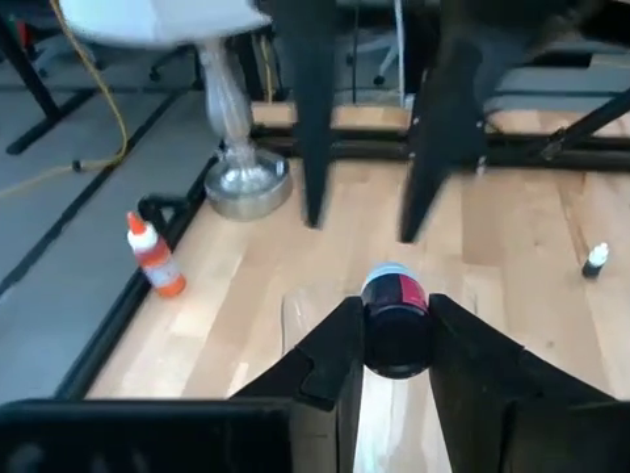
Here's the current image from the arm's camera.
<question>Depth estimate for the spot at (544, 201), please. (in centimetres) Answer in a sentence.</question>
<answer>That's 57.3 centimetres.</answer>
<question>Distance of the spot at (208, 78) from the lens in centimetres? Tell me briefly.</question>
<answer>Maybe 53.5 centimetres.</answer>
<question>camera to the spot at (587, 174) distance pls
(in centimetres) Tell me briefly.</question>
<answer>Looks like 60.1 centimetres.</answer>
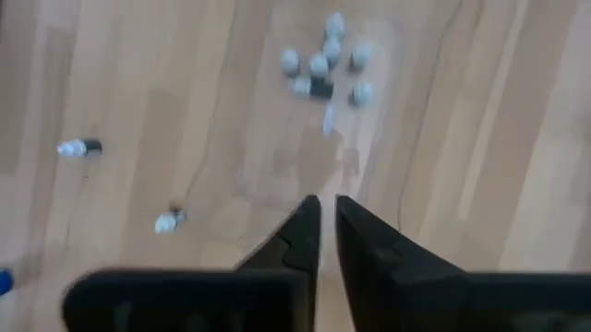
<question>Depth estimate for the spot at (171, 264), please. (in centimetres) Answer in a sentence.</question>
<answer>That's 35.5 centimetres.</answer>
<question>Distance of the spot at (509, 170) from the lens in centimetres? Tell me briefly.</question>
<answer>Maybe 31.5 centimetres.</answer>
<question>camera to the spot at (453, 91) distance pls
(in centimetres) Tell me briefly.</question>
<answer>Looks like 31.5 centimetres.</answer>
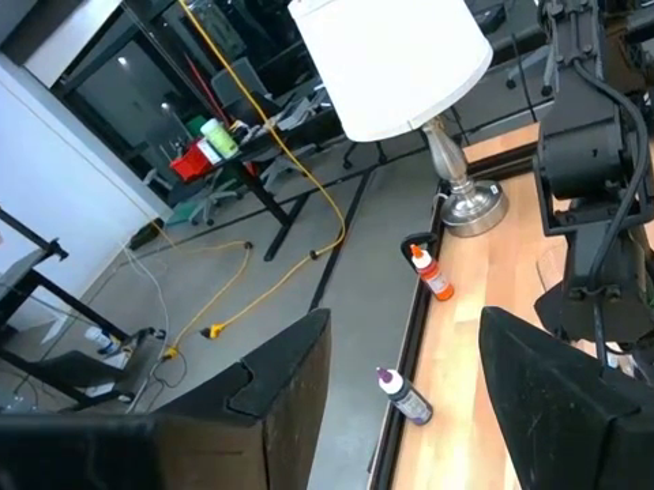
<question>Depth estimate for the spot at (230, 116), please. (in centimetres) Answer in a sentence.</question>
<answer>That's 341.2 centimetres.</answer>
<question>Distance of the spot at (2, 387) from the lens in centimetres? Tell me briefly.</question>
<answer>Maybe 298.9 centimetres.</answer>
<question>camera to the spot at (248, 127) distance pls
(in centimetres) Tell me briefly.</question>
<answer>Looks like 285.4 centimetres.</answer>
